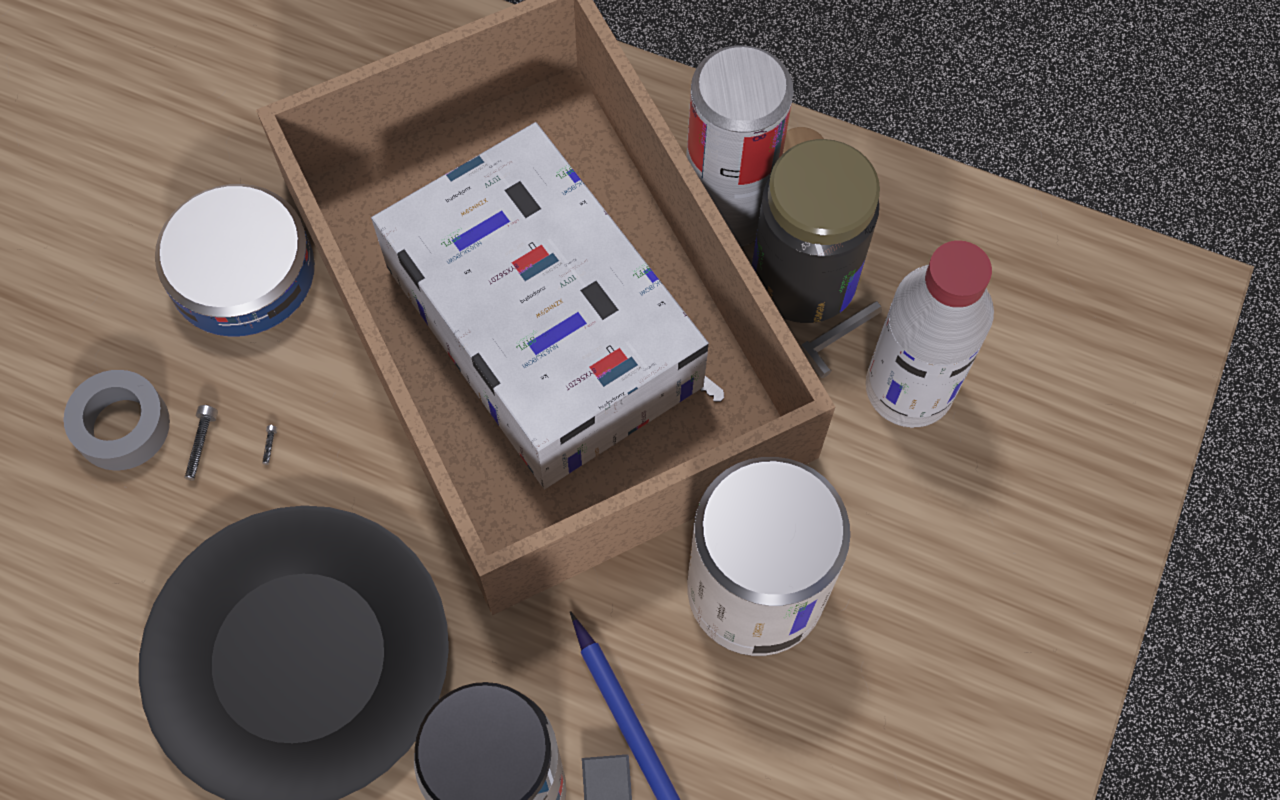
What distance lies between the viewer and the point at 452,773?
2.185 feet

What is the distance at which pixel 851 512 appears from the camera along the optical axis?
0.845 m

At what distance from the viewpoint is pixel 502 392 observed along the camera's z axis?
798mm

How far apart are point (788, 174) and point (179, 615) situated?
39.4 centimetres

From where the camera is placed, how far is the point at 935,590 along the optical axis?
2.717ft

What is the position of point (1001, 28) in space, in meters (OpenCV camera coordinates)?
(0.431, -0.442, 1.831)

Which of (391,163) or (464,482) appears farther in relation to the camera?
(391,163)

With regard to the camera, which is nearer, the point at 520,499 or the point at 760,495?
the point at 760,495

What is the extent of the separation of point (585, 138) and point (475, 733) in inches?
15.83

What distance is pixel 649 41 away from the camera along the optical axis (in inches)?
71.68

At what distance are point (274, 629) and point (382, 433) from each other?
0.123 meters

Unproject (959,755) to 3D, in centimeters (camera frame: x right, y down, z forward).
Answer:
(16.5, 18.4, 79.5)

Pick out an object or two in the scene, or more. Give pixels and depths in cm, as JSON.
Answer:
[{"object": "bolt", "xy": [269, 443], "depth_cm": 85.3}]

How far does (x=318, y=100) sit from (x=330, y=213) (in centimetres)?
7.7

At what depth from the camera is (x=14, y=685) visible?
2.642 feet

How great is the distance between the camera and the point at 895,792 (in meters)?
0.787

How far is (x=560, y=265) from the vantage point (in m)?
0.827

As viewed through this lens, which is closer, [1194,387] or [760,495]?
[760,495]
